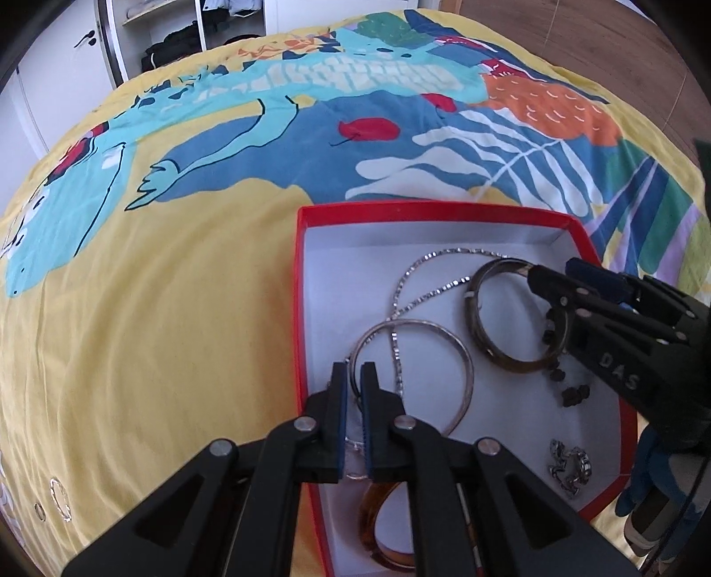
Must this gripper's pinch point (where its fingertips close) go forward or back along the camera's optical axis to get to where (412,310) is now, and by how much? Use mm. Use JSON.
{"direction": "forward", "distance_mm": 22}

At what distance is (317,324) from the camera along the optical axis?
0.146 meters

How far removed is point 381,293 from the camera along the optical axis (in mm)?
156

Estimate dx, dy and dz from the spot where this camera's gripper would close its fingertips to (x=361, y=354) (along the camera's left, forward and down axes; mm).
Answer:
(-5, 10, -6)

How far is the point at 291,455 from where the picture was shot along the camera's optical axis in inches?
2.42

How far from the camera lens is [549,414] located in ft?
0.417

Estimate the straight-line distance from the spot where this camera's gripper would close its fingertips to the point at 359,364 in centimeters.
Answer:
0.9

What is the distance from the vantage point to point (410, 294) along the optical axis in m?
0.156

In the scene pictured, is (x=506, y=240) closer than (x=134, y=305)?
No

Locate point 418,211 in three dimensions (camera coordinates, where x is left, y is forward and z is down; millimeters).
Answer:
(-37, 144, -49)

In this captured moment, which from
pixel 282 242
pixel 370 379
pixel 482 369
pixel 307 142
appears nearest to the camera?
pixel 370 379

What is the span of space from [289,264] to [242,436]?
10.0 cm

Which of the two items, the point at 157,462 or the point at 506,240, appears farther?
the point at 506,240

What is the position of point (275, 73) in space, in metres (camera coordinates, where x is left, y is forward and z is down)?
(0.128, 0.327, -0.381)

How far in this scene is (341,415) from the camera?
84 millimetres

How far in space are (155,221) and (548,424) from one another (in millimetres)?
320

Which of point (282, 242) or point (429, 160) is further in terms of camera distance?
point (429, 160)

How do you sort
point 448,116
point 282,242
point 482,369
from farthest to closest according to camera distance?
point 448,116 > point 282,242 > point 482,369

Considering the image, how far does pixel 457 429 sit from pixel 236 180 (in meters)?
0.233

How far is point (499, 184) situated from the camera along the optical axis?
0.654 ft

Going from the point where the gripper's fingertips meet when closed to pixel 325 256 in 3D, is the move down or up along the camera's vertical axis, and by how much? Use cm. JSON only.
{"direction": "up", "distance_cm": 6.1}

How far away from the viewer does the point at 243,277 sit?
15.4cm

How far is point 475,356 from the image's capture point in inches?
5.62

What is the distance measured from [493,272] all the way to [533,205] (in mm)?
103

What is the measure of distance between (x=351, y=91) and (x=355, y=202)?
0.866 ft

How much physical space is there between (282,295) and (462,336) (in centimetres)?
10.5

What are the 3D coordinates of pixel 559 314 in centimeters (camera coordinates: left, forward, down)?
(-13.8, 14.3, 1.0)
